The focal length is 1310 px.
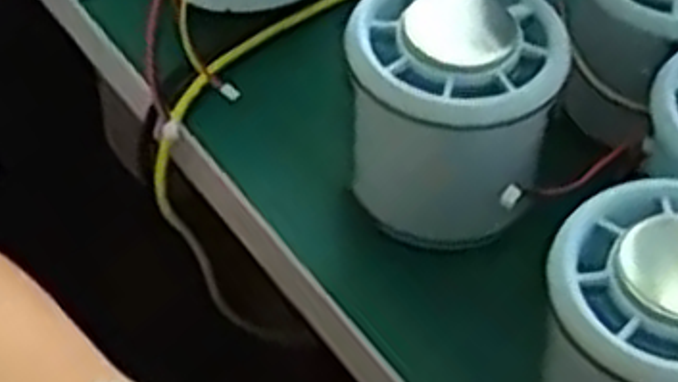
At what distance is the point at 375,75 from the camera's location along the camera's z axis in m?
0.325

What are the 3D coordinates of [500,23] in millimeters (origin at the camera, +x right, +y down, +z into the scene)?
(41, -42, 329)

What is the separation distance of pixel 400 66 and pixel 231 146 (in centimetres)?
7.1

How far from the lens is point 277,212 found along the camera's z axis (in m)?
0.362

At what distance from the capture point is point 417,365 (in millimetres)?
330

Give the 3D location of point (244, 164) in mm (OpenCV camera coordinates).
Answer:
(-26, -8, 374)

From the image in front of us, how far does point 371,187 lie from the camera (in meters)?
0.364

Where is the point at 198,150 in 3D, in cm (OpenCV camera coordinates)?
(-4.0, -1.2, 38.3)

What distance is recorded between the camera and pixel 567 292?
0.281 meters

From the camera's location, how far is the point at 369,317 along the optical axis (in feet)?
1.122

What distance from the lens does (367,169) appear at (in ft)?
1.200

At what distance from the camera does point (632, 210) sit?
296mm

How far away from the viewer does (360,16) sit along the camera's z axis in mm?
336
